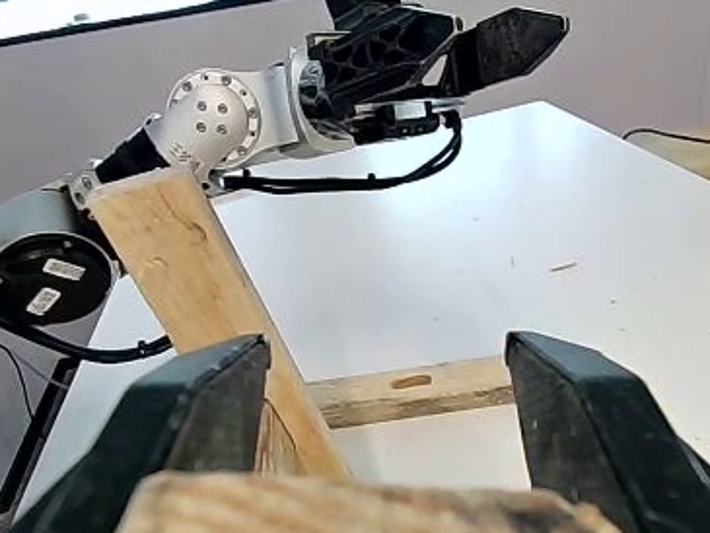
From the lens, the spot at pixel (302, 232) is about 79 cm away.
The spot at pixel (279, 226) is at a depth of 83 cm.
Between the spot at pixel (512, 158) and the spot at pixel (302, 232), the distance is 35 cm.
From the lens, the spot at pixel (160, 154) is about 40 cm away.
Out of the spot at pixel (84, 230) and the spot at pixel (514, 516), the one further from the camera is the spot at pixel (84, 230).
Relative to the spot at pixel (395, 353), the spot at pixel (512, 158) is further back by 39 cm.
